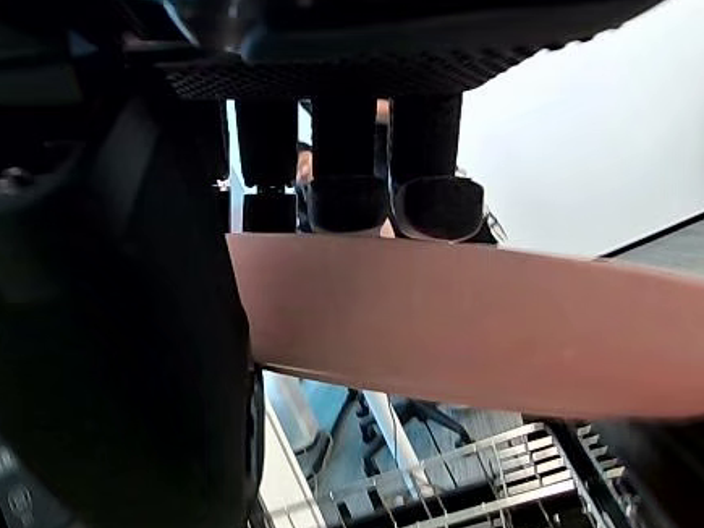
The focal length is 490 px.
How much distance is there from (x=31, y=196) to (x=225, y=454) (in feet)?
0.148

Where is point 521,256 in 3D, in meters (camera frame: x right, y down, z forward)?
(0.026, -0.001, 0.078)

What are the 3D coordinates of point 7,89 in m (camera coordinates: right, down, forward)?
(-0.034, -0.017, 0.044)

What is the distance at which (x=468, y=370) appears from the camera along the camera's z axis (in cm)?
7.6

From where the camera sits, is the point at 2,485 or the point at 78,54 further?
the point at 2,485

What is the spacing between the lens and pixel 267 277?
8.5 cm

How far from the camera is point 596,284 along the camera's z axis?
0.079 m

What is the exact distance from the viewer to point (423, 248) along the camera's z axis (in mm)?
82

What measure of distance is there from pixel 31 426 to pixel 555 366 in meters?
0.069

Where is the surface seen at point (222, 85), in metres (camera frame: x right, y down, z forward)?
(-0.021, -0.030, 0.078)

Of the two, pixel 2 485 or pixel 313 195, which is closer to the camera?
pixel 313 195

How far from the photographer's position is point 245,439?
0.244 feet

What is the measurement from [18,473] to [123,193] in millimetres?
281

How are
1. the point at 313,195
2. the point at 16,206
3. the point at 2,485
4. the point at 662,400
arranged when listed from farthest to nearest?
the point at 2,485 > the point at 313,195 > the point at 662,400 > the point at 16,206

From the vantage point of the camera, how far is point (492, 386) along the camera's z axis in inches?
2.96

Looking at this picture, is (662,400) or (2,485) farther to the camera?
(2,485)

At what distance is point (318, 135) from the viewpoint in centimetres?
12.9

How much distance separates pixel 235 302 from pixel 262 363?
2.1 cm

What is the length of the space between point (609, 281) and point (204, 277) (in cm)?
6.0

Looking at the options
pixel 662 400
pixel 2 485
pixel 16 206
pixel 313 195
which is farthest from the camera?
pixel 2 485

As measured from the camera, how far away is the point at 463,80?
0.087m

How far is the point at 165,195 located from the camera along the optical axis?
0.052 m

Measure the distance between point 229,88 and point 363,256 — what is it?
0.036 meters
